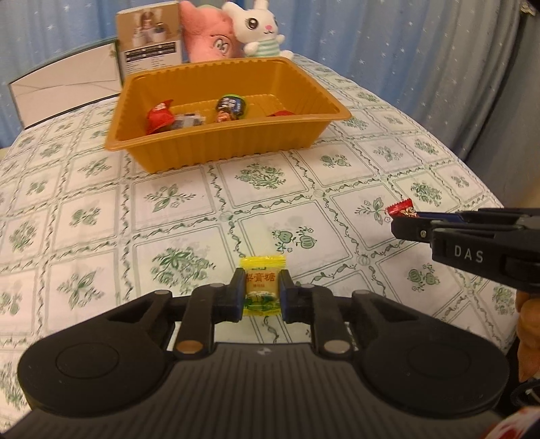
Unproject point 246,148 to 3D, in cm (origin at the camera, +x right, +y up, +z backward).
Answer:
(-2.0, 7.4, -27.7)

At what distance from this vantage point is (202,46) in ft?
1.412

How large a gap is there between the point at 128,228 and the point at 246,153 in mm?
155

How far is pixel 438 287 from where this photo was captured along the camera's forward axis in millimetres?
188

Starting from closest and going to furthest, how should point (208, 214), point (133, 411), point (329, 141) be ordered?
1. point (133, 411)
2. point (208, 214)
3. point (329, 141)

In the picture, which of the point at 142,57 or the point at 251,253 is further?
the point at 142,57

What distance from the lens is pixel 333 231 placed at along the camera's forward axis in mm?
228

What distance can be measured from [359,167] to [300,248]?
0.487 feet

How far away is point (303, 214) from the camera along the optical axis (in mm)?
238

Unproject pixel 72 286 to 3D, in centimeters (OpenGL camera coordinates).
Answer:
(-16.9, -6.4, -16.7)

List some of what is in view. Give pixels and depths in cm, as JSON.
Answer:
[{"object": "yellow candy", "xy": [261, 287], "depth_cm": 14.2}, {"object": "tablecloth", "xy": [189, 202], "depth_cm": 24.1}]

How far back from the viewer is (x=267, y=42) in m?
0.456

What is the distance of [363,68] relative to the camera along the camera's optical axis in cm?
75.6

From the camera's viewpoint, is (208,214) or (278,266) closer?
(278,266)

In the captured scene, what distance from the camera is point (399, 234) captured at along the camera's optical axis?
0.185 m

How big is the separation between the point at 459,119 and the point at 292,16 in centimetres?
85.7

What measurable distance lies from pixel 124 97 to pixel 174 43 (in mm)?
250

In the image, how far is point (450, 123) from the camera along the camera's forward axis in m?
0.862
